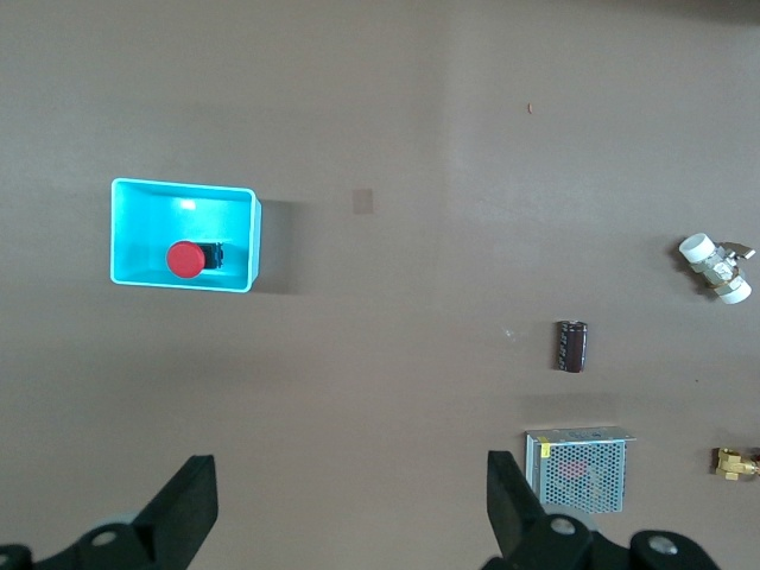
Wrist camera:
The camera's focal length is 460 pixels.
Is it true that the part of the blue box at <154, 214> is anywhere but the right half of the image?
yes
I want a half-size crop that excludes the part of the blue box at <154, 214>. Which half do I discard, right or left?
left
